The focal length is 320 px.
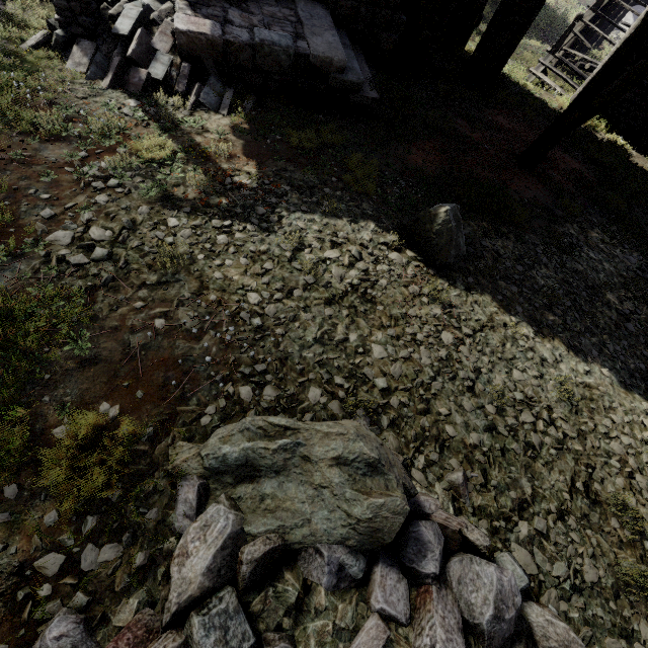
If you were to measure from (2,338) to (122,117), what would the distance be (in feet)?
14.7

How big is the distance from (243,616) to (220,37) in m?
8.74

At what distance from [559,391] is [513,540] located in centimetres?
247

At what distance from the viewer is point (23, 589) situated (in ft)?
8.06

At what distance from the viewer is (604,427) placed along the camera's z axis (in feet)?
15.8

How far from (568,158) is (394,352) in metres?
10.4

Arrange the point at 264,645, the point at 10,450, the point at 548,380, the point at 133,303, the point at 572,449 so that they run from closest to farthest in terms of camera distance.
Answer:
1. the point at 264,645
2. the point at 10,450
3. the point at 133,303
4. the point at 572,449
5. the point at 548,380

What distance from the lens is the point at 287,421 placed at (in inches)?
111

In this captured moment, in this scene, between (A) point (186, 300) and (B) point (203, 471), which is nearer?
(B) point (203, 471)

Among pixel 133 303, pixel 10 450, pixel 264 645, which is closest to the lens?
pixel 264 645

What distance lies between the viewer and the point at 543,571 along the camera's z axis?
11.5 ft

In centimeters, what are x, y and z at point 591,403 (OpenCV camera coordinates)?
(418, 124, 505)

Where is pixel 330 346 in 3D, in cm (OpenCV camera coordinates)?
(9, 30, 429)

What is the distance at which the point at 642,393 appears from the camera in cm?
549

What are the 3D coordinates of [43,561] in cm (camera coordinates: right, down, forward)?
(-223, 188, 257)

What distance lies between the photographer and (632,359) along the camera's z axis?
19.4 ft

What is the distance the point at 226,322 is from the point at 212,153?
11.8ft

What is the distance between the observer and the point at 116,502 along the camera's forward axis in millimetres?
2885

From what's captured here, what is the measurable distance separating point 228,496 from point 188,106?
7002 mm

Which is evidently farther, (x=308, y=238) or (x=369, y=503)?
(x=308, y=238)

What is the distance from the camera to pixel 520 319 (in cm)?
562

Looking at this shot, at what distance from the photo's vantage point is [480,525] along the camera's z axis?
3574 millimetres

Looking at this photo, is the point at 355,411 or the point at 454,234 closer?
the point at 355,411
